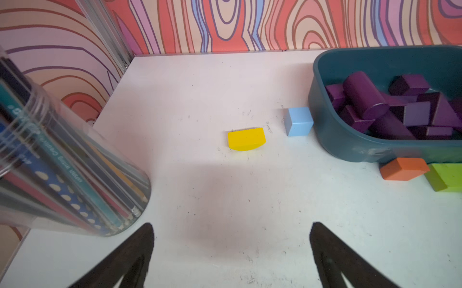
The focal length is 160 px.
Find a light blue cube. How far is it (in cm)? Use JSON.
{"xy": [299, 119], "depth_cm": 22.5}
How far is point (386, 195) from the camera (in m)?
0.195
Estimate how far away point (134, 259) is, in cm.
7.7
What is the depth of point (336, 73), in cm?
27.2
